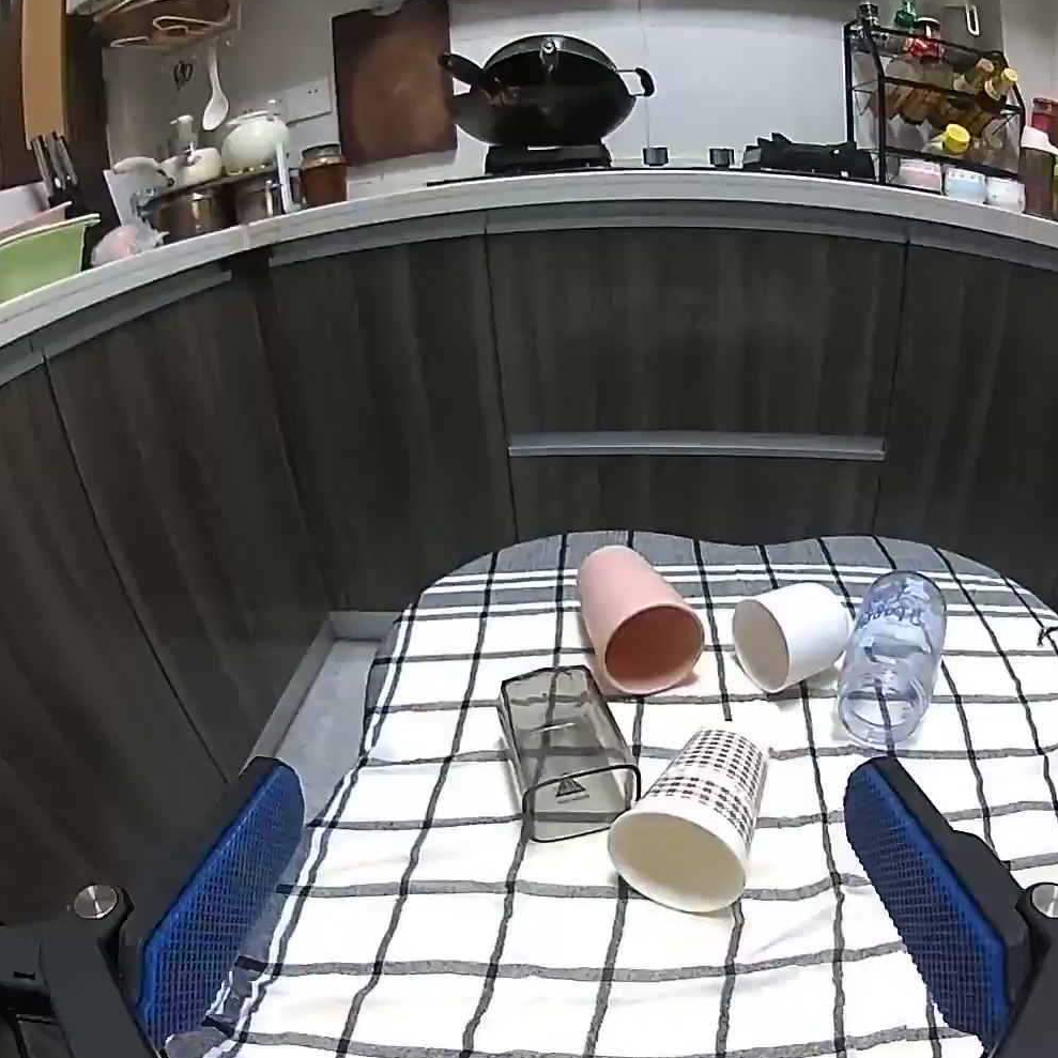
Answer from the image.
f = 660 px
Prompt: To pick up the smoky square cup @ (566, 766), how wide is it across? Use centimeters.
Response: 6.3 cm

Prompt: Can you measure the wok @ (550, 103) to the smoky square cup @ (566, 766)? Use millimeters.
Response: 991 mm

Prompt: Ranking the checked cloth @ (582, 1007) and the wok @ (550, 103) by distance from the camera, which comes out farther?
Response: The wok

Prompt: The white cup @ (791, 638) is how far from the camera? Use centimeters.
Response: 41.5 cm

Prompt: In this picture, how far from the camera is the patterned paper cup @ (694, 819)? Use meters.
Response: 0.289 m

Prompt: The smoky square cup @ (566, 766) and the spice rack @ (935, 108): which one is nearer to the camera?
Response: The smoky square cup

